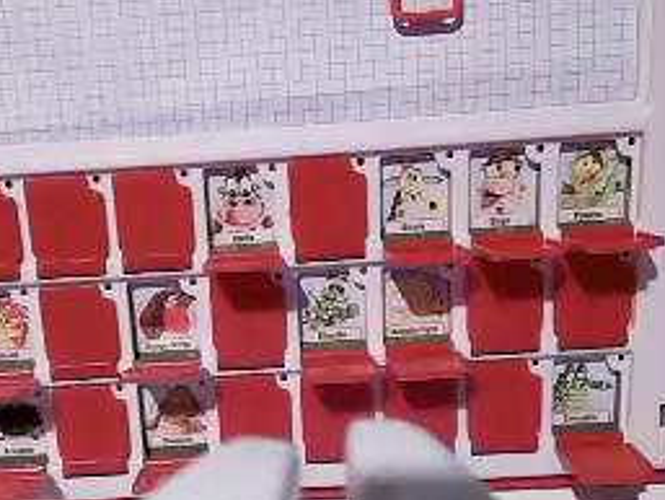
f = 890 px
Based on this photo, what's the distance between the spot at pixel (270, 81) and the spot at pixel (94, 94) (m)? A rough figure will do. 0.06 m
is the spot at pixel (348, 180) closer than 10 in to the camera no
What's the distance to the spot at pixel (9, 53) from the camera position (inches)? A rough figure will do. 12 in
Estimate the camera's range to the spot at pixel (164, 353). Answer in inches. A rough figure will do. 13 in
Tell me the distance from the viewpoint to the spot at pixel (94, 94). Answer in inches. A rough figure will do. 12 in
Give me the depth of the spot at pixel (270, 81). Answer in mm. 313 mm
